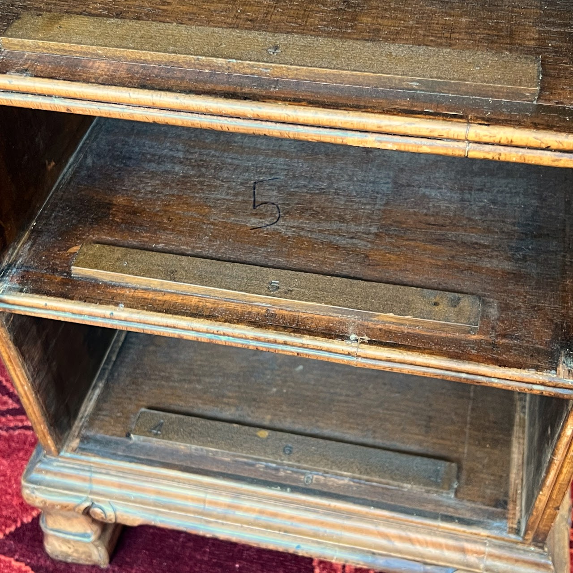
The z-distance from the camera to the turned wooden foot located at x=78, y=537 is 0.848 metres.
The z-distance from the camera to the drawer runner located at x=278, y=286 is 0.708 metres.
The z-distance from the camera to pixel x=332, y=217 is 0.752 metres.
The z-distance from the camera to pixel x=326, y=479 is 0.817 metres.
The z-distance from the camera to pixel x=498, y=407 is 0.855 metres.
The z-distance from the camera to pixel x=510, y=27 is 0.661 metres.
